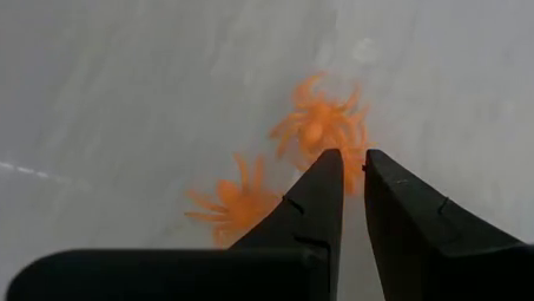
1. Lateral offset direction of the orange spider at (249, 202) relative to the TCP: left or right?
Left
